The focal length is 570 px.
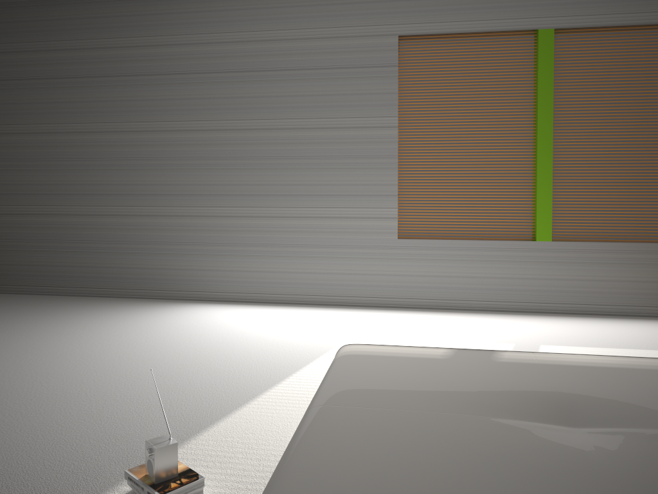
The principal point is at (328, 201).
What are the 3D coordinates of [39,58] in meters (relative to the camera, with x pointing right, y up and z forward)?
(-3.07, 1.52, 6.02)

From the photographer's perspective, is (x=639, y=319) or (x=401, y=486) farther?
(x=639, y=319)

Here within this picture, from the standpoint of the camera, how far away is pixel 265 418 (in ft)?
9.48

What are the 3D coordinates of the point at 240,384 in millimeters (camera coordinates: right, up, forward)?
(-525, -1089, 3374)

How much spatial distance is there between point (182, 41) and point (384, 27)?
205 centimetres

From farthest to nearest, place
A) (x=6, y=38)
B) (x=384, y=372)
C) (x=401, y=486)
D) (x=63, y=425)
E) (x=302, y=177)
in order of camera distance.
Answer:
(x=6, y=38) > (x=302, y=177) > (x=63, y=425) > (x=384, y=372) > (x=401, y=486)

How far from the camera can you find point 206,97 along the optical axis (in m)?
5.72

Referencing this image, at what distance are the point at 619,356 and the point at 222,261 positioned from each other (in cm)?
417

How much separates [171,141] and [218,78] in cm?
80

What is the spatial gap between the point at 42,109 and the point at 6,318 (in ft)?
7.39

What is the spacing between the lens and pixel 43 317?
5.09 metres

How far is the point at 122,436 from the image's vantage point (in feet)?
8.81

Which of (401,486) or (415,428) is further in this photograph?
(415,428)

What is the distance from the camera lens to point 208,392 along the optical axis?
10.7 feet

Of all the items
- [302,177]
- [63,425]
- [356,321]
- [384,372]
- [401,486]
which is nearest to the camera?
[401,486]

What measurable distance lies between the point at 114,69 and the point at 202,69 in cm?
96

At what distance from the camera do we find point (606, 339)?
4.34 meters

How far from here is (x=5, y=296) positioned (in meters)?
6.06

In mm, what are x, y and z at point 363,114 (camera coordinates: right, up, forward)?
(331, 839, 5461)

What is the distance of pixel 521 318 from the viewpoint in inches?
198

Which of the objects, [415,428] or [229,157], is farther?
[229,157]

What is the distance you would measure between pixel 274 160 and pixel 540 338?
9.51ft

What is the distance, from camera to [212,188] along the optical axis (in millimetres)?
5742
